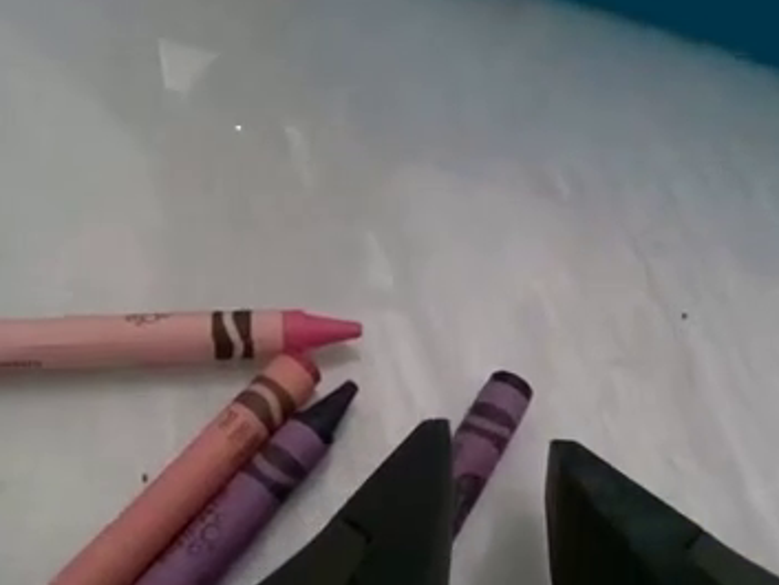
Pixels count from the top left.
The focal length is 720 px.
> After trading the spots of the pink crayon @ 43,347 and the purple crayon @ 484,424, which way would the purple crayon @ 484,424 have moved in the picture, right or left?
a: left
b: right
a
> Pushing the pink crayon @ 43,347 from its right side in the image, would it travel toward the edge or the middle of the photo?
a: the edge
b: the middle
a
